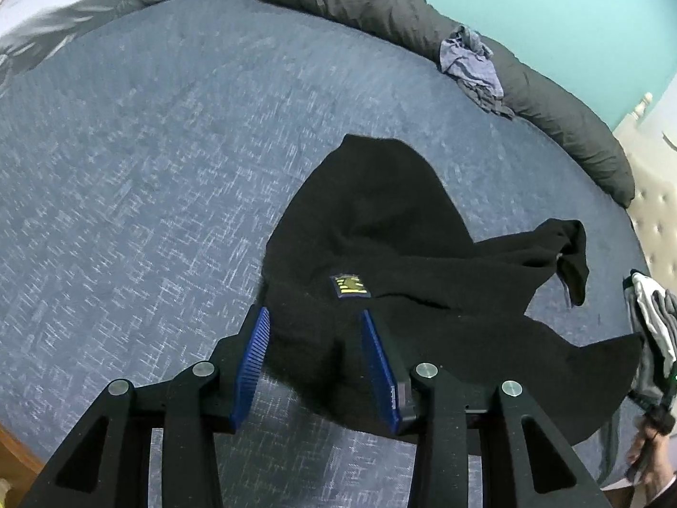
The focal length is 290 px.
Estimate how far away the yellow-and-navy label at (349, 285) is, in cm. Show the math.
True size ~ 2.8 cm
Edges: (334, 286), (364, 285)
Apparent size = sqrt((364 - 334)**2 + (286 - 285)**2) = 30 px
Distance from the camera = focal length * true size / apparent size = 290 * 2.8 / 30 = 27.1 cm
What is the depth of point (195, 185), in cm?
28.0
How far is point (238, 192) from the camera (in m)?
0.29
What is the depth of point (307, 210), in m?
0.29
